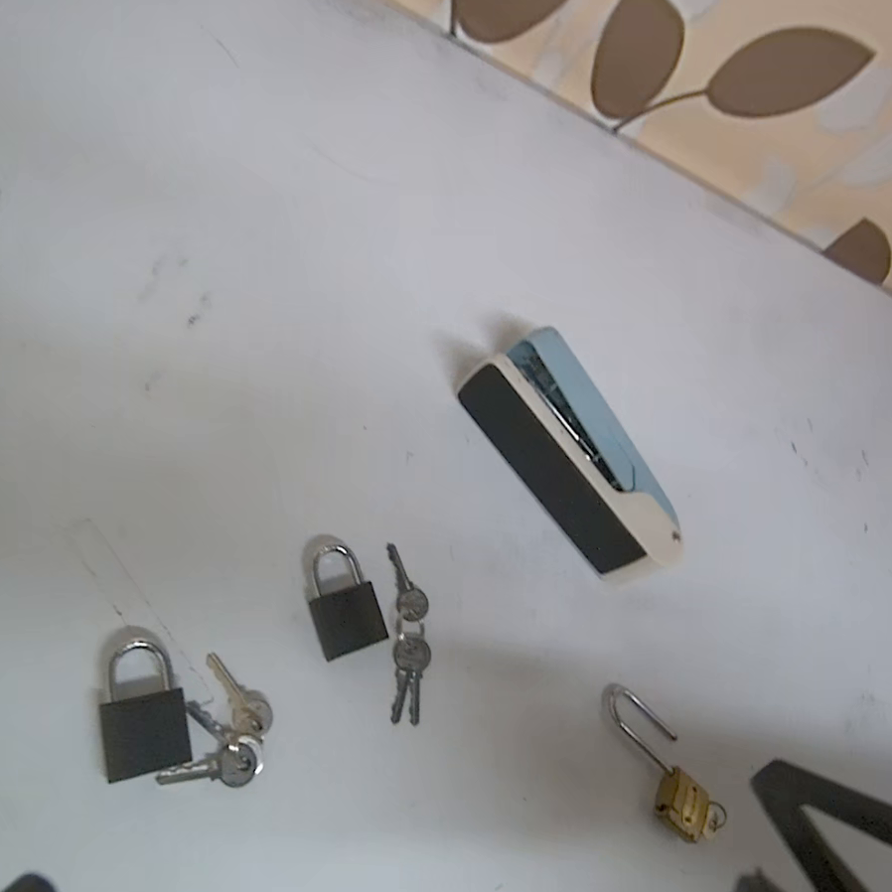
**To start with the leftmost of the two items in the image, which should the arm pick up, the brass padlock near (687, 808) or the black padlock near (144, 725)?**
the black padlock

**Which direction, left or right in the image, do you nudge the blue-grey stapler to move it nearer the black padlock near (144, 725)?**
left

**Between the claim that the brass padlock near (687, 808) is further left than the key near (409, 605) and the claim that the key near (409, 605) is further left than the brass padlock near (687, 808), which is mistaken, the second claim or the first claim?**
the first claim

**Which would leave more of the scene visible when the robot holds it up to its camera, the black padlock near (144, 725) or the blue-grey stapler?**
the black padlock

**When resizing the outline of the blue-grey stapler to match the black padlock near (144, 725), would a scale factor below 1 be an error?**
no

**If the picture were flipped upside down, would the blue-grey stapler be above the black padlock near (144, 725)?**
no

